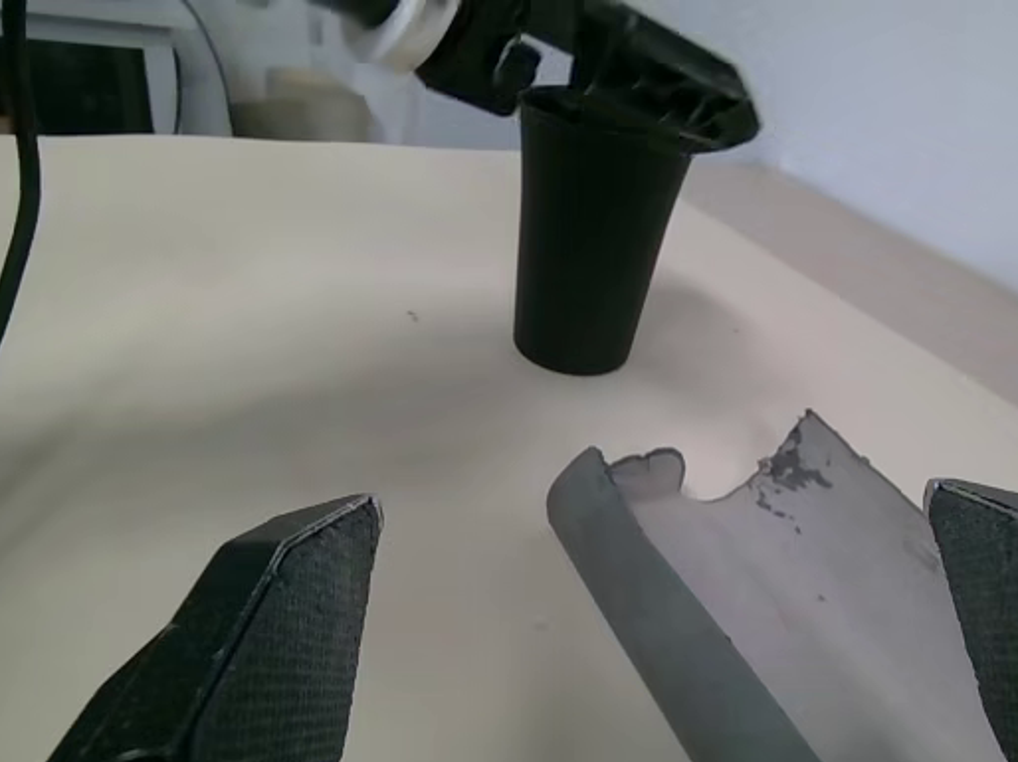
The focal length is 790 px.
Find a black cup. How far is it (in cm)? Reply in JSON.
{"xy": [569, 258], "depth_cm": 33.5}
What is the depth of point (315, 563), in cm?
7.9
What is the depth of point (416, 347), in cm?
36.3
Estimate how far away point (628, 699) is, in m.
0.218
